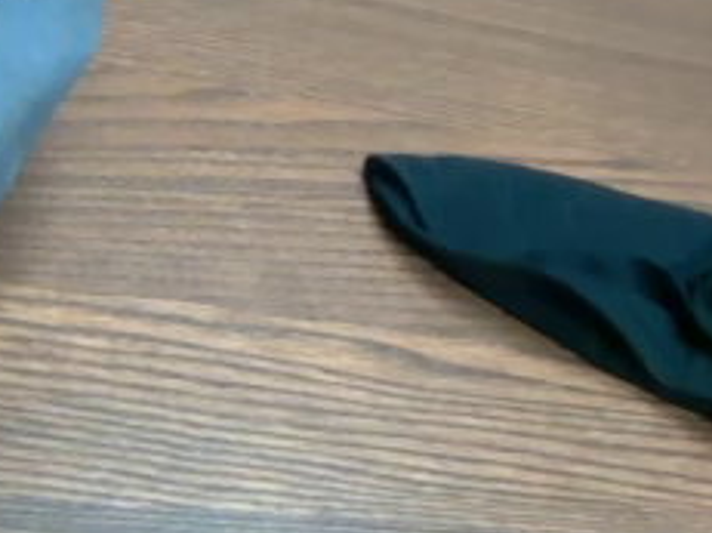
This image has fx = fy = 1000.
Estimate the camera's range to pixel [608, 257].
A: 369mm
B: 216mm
A
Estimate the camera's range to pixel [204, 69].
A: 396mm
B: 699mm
A
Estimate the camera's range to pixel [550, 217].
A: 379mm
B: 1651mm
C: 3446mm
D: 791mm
A
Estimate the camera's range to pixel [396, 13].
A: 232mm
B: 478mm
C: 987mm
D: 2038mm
B
